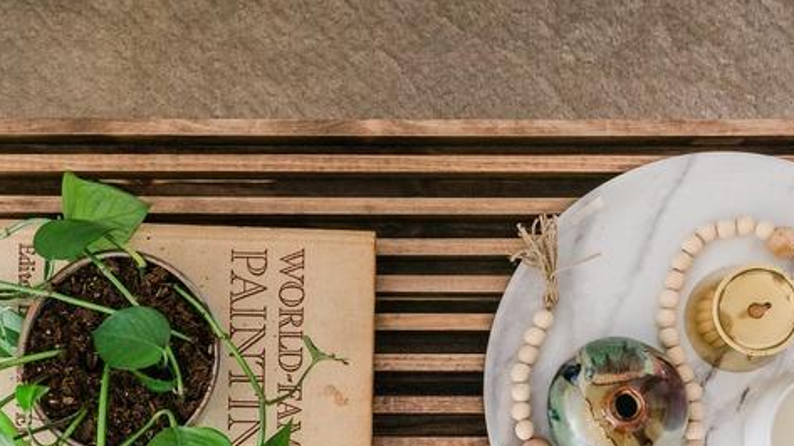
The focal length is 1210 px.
### Report the longest visible dimension of the jute tassel at pixel (541, 254).
0.068 metres

### distance from camera to the wooden bead garland at pixel (673, 356)?
0.917 metres

### Hey, how wide's the jute tassel at pixel (541, 254)?
0.033 metres

